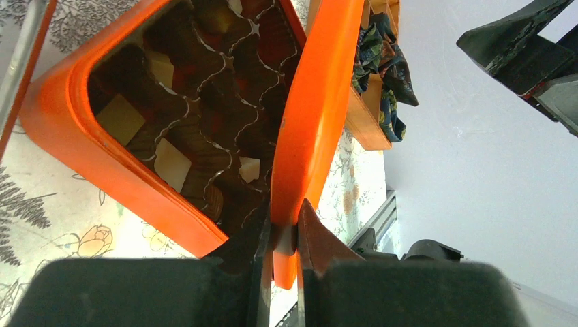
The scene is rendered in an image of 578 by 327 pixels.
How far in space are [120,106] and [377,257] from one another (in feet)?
1.594

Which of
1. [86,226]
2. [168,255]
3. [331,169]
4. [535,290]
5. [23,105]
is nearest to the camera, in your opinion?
[23,105]

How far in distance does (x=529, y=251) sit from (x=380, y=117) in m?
0.477

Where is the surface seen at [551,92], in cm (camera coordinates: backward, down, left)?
(-20.2, -5.1, -18.1)

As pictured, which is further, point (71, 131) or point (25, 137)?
point (25, 137)

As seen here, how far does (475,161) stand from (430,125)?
12.3 centimetres

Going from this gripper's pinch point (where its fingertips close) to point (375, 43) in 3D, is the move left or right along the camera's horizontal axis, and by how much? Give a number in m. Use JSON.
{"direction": "right", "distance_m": 0.112}

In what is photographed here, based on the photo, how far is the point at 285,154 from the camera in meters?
0.084

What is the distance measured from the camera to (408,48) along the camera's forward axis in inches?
26.06

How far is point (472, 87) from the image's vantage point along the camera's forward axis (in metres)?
0.615

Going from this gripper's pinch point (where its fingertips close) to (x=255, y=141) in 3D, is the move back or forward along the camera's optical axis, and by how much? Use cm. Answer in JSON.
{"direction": "forward", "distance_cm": 6.7}

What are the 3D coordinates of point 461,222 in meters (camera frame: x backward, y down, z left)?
(-0.683, 0.131, -0.401)

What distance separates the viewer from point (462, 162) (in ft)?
2.149

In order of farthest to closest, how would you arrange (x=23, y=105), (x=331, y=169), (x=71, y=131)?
(x=331, y=169), (x=23, y=105), (x=71, y=131)

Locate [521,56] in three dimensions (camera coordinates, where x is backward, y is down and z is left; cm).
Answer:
(-28.7, -10.9, -22.9)

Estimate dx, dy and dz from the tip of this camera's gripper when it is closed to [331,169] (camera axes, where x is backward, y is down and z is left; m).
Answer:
(-0.282, -0.014, -0.062)

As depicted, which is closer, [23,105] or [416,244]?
[23,105]

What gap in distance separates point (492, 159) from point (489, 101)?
0.401 ft

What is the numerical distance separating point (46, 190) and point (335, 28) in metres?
0.156

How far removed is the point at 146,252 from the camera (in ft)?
0.617

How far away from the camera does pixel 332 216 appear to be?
0.432 m

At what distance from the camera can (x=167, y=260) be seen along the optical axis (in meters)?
0.034

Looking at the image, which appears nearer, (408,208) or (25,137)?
(25,137)

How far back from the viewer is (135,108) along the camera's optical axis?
158 mm

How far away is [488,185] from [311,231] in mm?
691

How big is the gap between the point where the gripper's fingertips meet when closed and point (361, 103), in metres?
0.292

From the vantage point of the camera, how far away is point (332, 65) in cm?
8.9
